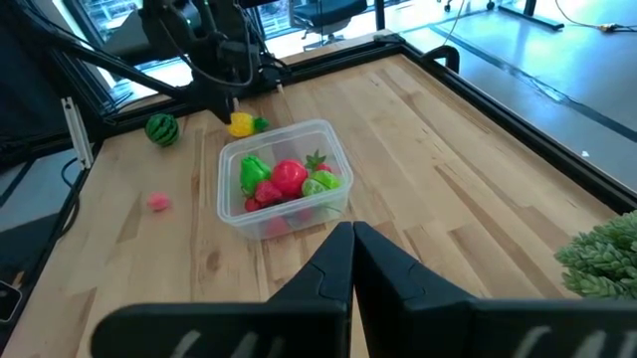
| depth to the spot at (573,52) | 238.3 cm |
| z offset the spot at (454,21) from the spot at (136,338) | 318.9 cm |
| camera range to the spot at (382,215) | 42.0 cm |
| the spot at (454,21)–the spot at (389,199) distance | 345.1 cm |
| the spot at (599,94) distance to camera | 196.9 cm |
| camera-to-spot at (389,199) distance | 43.8 cm |
